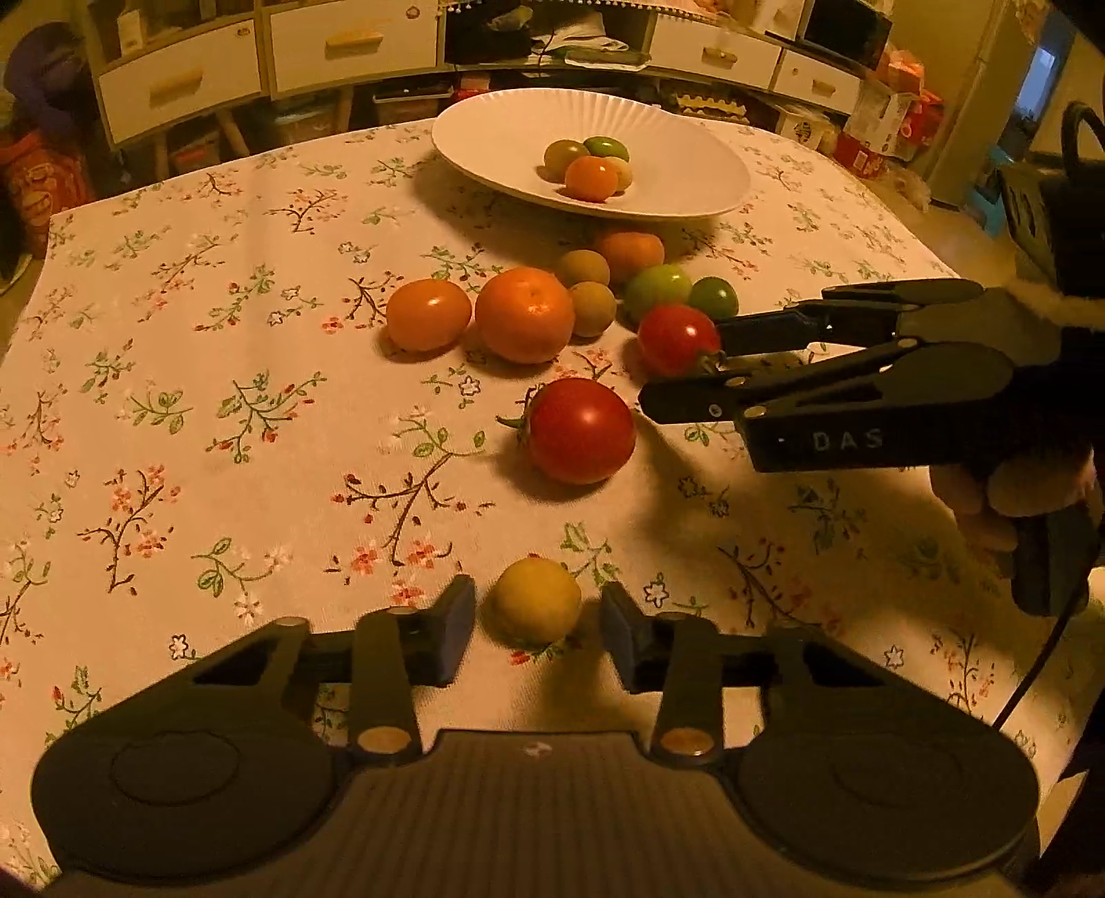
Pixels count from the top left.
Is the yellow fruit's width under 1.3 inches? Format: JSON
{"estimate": true}
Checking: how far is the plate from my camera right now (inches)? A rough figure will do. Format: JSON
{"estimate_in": 10}
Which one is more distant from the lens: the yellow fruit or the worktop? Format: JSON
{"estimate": "worktop"}
